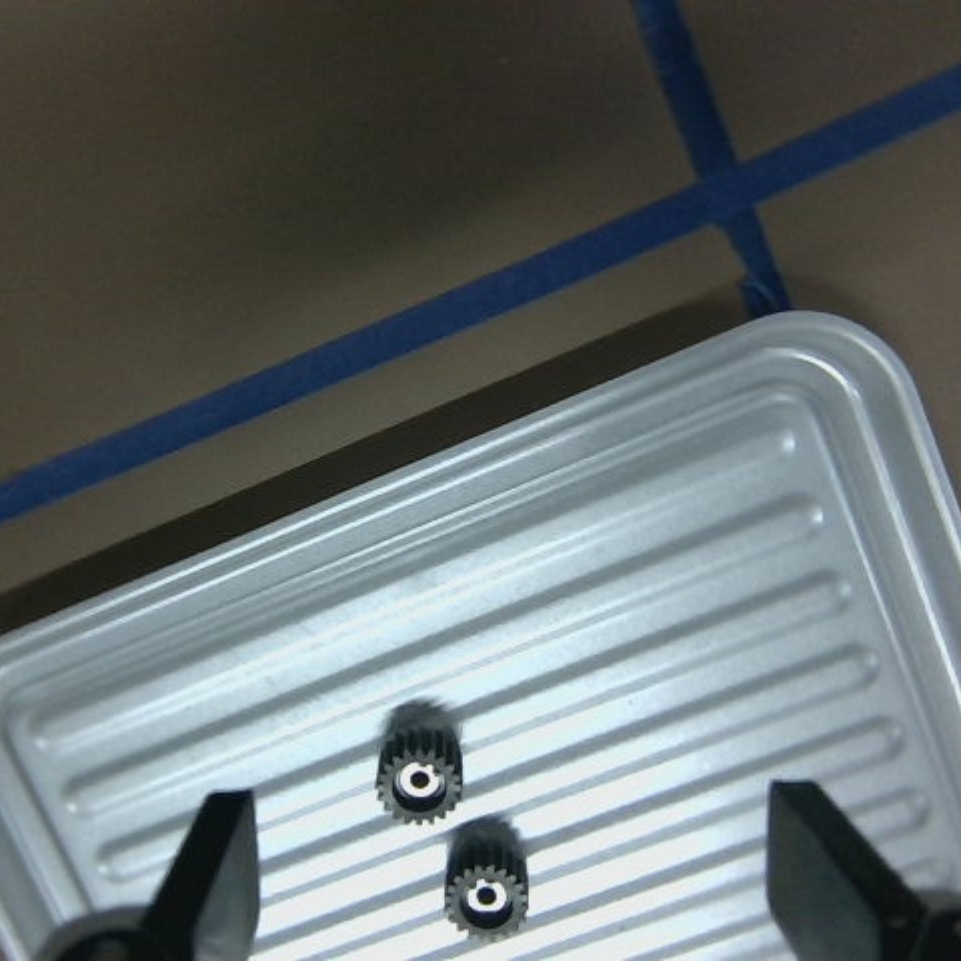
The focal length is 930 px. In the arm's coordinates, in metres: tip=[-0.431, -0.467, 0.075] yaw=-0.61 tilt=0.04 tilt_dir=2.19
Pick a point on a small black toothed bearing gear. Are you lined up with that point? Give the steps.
Small black toothed bearing gear: pixel (419, 769)
Going straight down, the gripper lands at: (496, 676)
Offset right in the picture ≈ -0.020 m
Offset up in the picture ≈ -0.022 m
Picture right, in the arm's axes = (cos(yaw), sin(yaw)) = (cos(-0.61), sin(-0.61)) = (0.820, -0.573)
Picture up, in the arm's axes = (-sin(yaw), cos(yaw)) = (0.573, 0.820)
Move = offset right · picture right + offset up · picture up = -0.020 · (0.820, -0.573) + (-0.022) · (0.573, 0.820) = (-0.029, -0.007) m
New position = tip + move = (-0.431, -0.467) + (-0.029, -0.007) = (-0.460, -0.474) m
Distance to move = √((-0.029)² + (-0.007)²) = 0.030 m
Lined up (within 0.02 m)? 0.030 ≥ 0.02, so no
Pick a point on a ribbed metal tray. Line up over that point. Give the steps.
Ribbed metal tray: pixel (689, 585)
Going straight down, the gripper lands at: (496, 676)
Offset right in the picture ≈ 0.048 m
Offset up in the picture ≈ 0.024 m
Picture right, in the arm's axes = (cos(yaw), sin(yaw)) = (cos(-0.61), sin(-0.61)) = (0.820, -0.573)
Picture up, in the arm's axes = (-sin(yaw), cos(yaw)) = (0.573, 0.820)
Move = offset right · picture right + offset up · picture up = 0.048 · (0.820, -0.573) + 0.024 · (0.573, 0.820) = (0.053, -0.008) m
New position = tip + move = (-0.431, -0.467) + (0.053, -0.008) = (-0.378, -0.475) m
Distance to move = √(0.053² + (-0.008)²) = 0.054 m
Lined up before the move (within 0.02 m)? 0.054 ≥ 0.02, so no
